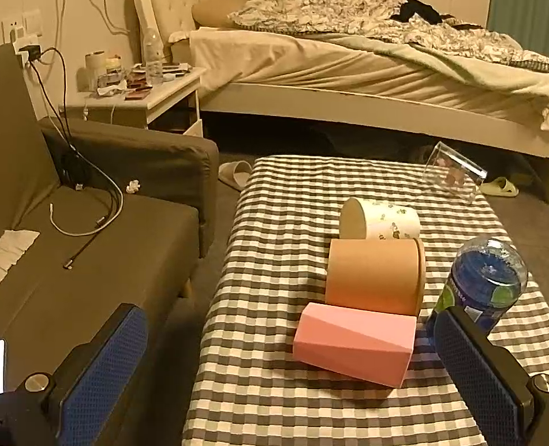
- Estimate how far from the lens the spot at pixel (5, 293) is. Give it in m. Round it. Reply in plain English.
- The distance from the camera to the spot at pixel (5, 293) is 0.58 m.
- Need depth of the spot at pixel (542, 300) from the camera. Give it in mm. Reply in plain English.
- The camera is separated from the spot at pixel (542, 300) by 343 mm.
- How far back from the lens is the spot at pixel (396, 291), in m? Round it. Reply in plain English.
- The z-distance from the camera to the spot at pixel (396, 291) is 0.30 m.
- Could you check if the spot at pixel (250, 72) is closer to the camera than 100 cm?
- No
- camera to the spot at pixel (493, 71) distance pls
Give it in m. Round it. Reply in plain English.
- Seen from the camera, the spot at pixel (493, 71) lies at a depth of 1.18 m.
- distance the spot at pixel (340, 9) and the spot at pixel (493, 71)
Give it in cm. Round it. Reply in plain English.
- The spot at pixel (493, 71) lies at a distance from the spot at pixel (340, 9) of about 87 cm.
